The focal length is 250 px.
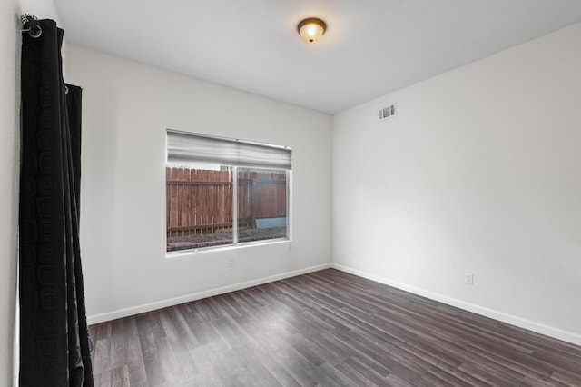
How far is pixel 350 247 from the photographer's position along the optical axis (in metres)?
4.30

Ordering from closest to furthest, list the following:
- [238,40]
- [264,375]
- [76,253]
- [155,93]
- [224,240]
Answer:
1. [76,253]
2. [264,375]
3. [238,40]
4. [155,93]
5. [224,240]

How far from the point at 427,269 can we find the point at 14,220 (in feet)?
12.5

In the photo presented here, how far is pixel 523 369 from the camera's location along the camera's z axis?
6.31ft

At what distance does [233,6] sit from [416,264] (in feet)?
11.8

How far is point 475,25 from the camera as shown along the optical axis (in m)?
2.25

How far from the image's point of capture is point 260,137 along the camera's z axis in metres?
3.77

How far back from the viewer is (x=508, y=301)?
8.58 ft

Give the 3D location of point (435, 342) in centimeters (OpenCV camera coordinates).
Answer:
(133, 136, 228)

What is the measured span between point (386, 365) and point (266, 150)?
9.96 ft

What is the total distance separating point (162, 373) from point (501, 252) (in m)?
3.41

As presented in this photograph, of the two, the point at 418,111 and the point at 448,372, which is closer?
the point at 448,372

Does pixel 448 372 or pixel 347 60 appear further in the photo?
pixel 347 60

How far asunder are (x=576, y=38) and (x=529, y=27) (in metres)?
0.41

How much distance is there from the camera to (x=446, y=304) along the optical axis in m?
3.05

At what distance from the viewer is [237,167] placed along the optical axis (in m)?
3.68

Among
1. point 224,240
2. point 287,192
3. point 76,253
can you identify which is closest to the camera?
point 76,253

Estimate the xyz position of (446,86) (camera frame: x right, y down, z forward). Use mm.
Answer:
(1954, -1339, 3119)

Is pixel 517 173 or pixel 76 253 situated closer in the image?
pixel 76 253

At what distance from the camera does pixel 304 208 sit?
169 inches

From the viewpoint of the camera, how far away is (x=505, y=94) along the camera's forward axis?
267 cm

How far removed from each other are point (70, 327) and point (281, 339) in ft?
5.36

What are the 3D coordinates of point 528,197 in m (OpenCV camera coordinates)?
(2.41, 0.04, 2.52)
